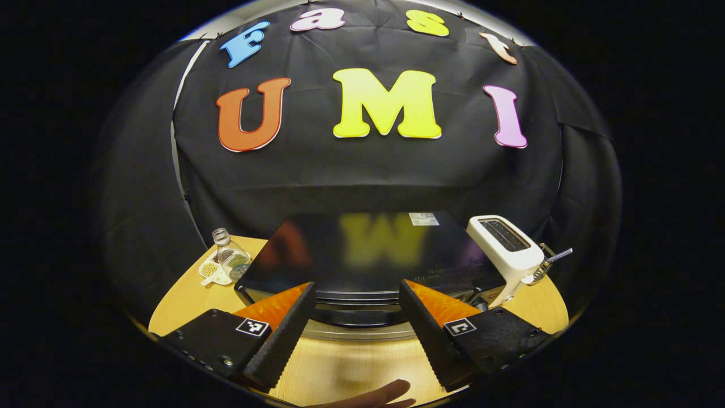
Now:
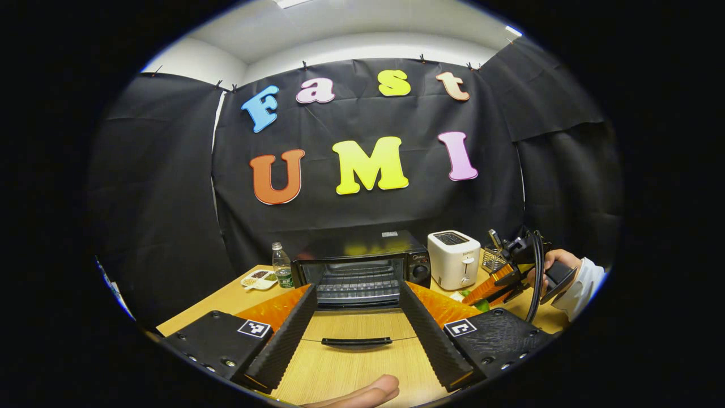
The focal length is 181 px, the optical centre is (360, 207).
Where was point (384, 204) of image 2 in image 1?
[403, 160]
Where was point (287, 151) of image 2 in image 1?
[266, 81]
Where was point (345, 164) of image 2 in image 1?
[350, 96]
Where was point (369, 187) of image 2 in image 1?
[384, 130]
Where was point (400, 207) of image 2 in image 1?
[425, 166]
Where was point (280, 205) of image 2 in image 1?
[250, 153]
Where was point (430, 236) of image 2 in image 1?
[474, 221]
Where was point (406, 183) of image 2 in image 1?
[439, 134]
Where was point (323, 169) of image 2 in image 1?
[315, 102]
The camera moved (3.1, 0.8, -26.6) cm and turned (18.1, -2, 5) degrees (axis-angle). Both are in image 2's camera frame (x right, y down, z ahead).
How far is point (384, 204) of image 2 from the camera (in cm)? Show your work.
Match in image 1: (403, 160)
Lens distortion: too large to triangulate
Depth ≈ 80.3 cm
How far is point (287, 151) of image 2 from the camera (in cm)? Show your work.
Match in image 1: (266, 81)
Lens distortion: too large to triangulate
Depth ≈ 81.3 cm
